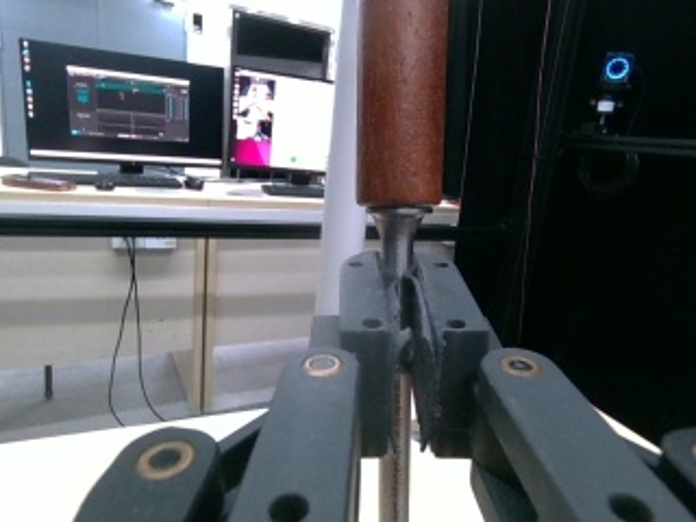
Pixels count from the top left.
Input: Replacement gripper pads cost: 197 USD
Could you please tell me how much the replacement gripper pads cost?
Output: 197 USD
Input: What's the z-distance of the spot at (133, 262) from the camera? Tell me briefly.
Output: It's about 1.33 m away.
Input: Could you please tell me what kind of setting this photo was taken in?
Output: An indoor lab or workspace
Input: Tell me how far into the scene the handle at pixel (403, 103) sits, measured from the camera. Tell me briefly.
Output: Looks like 0.10 m.
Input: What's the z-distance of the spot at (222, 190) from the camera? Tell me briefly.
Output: Approximately 1.56 m.
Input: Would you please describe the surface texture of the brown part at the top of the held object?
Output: It looks like smooth reddish-brown wood with a fine grain.
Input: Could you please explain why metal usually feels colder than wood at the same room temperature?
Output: Metal conducts heat away from your skin much faster than wood does.
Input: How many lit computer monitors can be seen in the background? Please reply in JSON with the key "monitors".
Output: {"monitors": 2}
